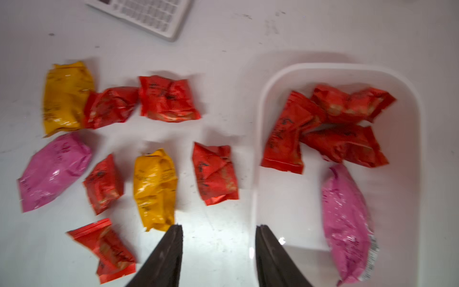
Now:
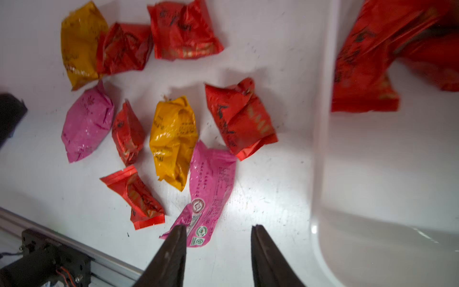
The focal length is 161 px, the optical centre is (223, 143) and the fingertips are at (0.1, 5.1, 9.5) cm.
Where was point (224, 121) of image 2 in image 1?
[202, 175]
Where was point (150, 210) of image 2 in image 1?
[121, 261]
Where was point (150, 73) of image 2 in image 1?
[132, 125]
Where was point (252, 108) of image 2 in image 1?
[225, 170]
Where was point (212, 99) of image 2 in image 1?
[197, 155]
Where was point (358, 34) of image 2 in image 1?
[283, 119]
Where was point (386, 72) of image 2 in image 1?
[298, 147]
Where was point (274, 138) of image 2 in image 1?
[236, 196]
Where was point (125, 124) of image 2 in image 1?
[108, 175]
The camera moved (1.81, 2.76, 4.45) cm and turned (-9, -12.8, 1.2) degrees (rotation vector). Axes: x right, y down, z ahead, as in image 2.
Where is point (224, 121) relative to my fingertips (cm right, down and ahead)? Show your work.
In image 1: (202, 175)
Lens distortion: small, but non-square pixels can throw off triangulation
Estimated depth ≈ 16.5 cm
Right of the camera ≈ 0.1 cm
Down from the camera ≈ -2.1 cm
From the fingertips = (right, down, depth) − fingertips = (0.1, -2.1, 16.5) − (0.1, 5.1, 9.5) = (0.0, -7.2, 7.0) cm
Between the fingers? no
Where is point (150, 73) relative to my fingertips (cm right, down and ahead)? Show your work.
In image 1: (132, 125)
Lens distortion: small, but non-square pixels can throw off triangulation
Estimated depth ≈ 22.5 cm
Right of the camera ≈ -10.2 cm
Down from the camera ≈ -9.2 cm
From the fingertips = (right, down, depth) − fingertips = (-10.2, -9.2, 22.5) − (0.1, 5.1, 9.5) = (-10.3, -14.3, 13.0) cm
Between the fingers? no
